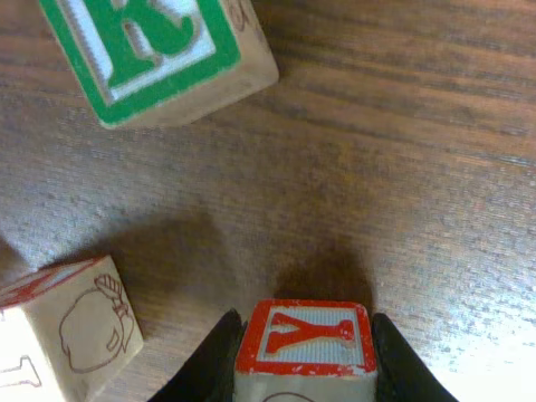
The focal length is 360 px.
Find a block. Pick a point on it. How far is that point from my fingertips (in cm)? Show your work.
Where the fingertips would meet: at (303, 332), depth ≈ 9.5 cm
Block: at (305, 362), depth ≈ 6.8 cm
Forward = object depth - fingertip depth = 6.8 - 9.5 = -2.7 cm
Right of the fingertips ≈ 0.0 cm
Down from the fingertips ≈ -0.4 cm
Distance = sqrt(forward^2 + right^2 + down^2) = sqrt((-2.7)^2 + 0.0^2 + (-0.4)^2) = 2.7 cm
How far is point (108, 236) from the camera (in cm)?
10.5
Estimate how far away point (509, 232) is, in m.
0.090
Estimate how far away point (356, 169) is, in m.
0.091
